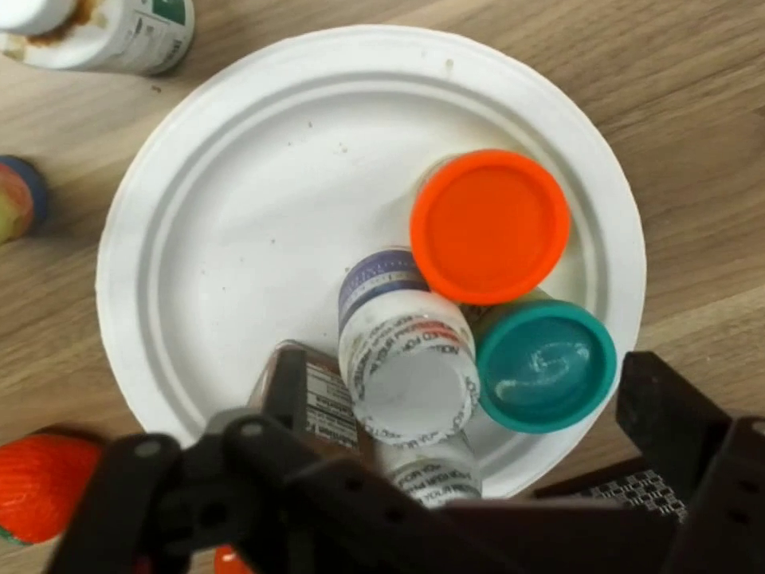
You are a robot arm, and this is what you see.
Prompt: How wide is the orange-lidded jar at column 489, row 227, so I know how far to open the claw (mm)?
Response: 52 mm

Prompt: For the log: distance between the orange-lidded jar at column 489, row 227 and the teal-lidded jar at column 547, row 367 (mm)?
Response: 57 mm

Prompt: Of the purple label at column 411, row 367 and the teal-lidded jar at column 547, row 367, which is a longer way from the camera?
Response: the teal-lidded jar

Prompt: Depth estimate for the orange-lidded jar at column 489, row 227, please. I need it in mm.
Response: 190 mm

